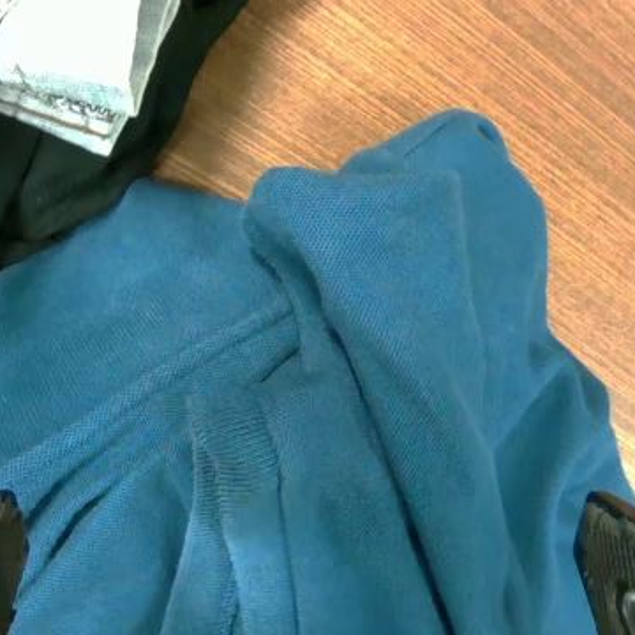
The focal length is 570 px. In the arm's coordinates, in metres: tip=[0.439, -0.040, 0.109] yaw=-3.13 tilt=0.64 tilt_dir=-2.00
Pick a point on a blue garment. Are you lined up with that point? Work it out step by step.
Blue garment: pixel (267, 394)
Going straight down, the gripper lands at: (230, 468)
Offset right in the picture ≈ 0.012 m
Offset up in the picture ≈ 0.020 m
Picture right, in the arm's axes = (cos(yaw), sin(yaw)) = (cos(-3.13), sin(-3.13)) = (-1.000, -0.012)
Picture up, in the arm's axes = (-sin(yaw), cos(yaw)) = (0.012, -1.000)
Move = offset right · picture right + offset up · picture up = 0.012 · (-1.000, -0.012) + 0.020 · (0.012, -1.000) = (-0.012, -0.020) m
New position = tip + move = (0.439, -0.040) + (-0.012, -0.020) = (0.427, -0.060) m
Length of the move = √((-0.012)² + (-0.020)²) = 0.023 m
Lined up (within 0.02 m)? 0.023 ≥ 0.02, so no
